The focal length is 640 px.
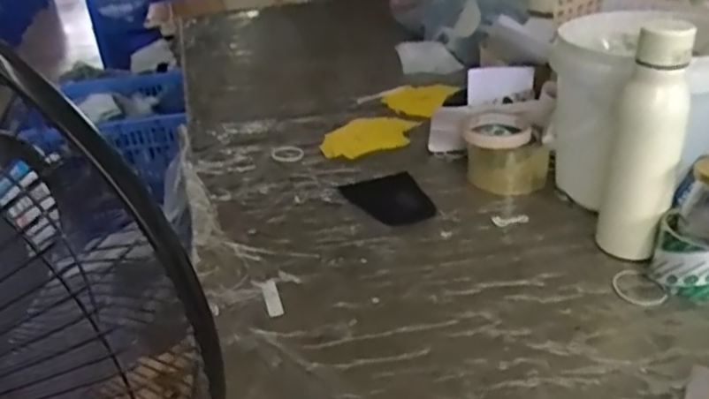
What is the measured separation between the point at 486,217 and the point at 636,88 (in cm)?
22.9

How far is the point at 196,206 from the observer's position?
80.7cm

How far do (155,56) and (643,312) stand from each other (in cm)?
208.0

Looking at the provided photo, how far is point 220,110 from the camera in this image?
1.195 meters

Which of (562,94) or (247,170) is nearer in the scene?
(562,94)

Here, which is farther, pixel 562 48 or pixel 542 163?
pixel 542 163

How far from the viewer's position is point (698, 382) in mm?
461

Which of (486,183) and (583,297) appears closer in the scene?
(583,297)

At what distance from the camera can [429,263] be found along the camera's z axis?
2.263ft

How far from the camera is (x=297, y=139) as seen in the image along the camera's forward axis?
1.034m

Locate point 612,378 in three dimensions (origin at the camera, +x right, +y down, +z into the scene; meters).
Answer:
(0.216, 0.150, 0.535)

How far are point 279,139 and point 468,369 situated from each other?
57.5 centimetres

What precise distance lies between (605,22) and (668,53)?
0.257 m

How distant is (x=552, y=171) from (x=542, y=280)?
0.215 m

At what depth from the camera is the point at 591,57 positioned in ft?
2.250

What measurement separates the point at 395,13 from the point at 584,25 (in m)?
0.663

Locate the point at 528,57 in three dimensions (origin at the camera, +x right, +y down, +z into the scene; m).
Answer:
(0.266, -0.217, 0.975)

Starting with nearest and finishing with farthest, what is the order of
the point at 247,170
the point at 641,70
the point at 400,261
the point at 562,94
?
the point at 641,70 < the point at 400,261 < the point at 562,94 < the point at 247,170

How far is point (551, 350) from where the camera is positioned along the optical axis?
56.8 cm

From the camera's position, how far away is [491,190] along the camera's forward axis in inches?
32.59

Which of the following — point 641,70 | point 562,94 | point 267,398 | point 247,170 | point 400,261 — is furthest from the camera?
point 247,170

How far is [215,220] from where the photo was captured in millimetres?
780

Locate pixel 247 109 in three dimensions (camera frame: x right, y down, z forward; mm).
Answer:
(-185, -157, 1104)
